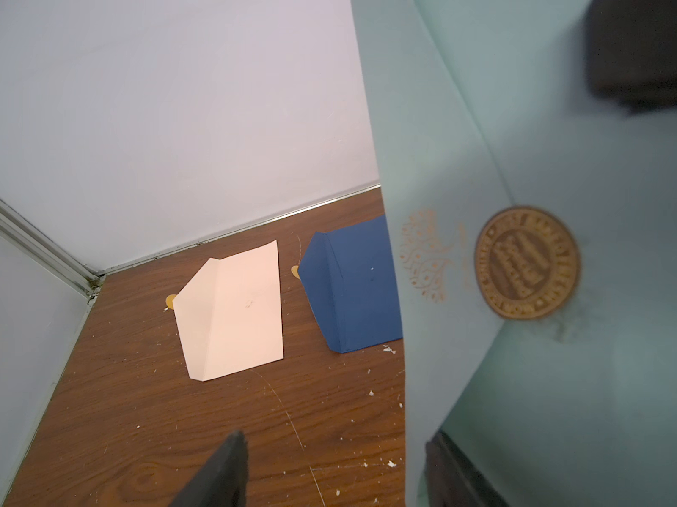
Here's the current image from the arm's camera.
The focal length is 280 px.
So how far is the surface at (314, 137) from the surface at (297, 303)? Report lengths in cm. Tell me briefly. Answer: Looks like 27.3 centimetres.
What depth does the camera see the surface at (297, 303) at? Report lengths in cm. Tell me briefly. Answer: The camera is 40.6 centimetres from the surface at (297, 303).
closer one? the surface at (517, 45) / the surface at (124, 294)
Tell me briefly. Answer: The surface at (517, 45) is in front.
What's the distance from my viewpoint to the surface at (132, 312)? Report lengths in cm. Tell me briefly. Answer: About 47.5 centimetres.
